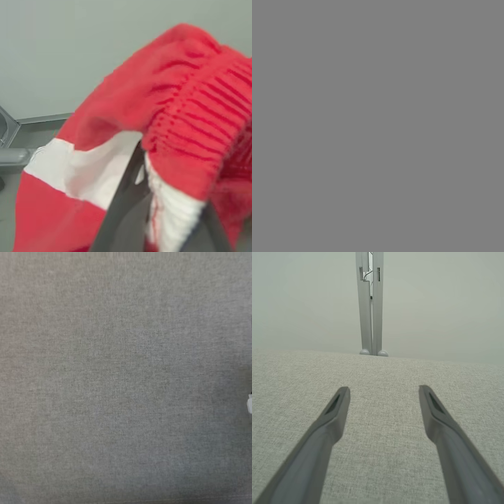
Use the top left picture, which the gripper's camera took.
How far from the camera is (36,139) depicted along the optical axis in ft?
2.73

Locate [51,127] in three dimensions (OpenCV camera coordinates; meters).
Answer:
(-0.203, 0.004, 0.831)

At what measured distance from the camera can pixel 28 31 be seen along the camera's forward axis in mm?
597

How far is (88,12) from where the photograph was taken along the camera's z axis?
53.4cm

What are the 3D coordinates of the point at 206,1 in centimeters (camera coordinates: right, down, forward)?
(13.1, -20.3, 46.8)

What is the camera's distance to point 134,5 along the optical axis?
0.50 meters

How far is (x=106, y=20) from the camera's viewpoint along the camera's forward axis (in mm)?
539

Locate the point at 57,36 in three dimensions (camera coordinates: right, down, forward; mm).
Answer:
(-133, -176, 590)

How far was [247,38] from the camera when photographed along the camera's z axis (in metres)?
0.50

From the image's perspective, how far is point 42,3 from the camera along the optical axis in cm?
53.9

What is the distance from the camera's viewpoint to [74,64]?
63.8 cm

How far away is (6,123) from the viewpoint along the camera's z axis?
2.739 feet
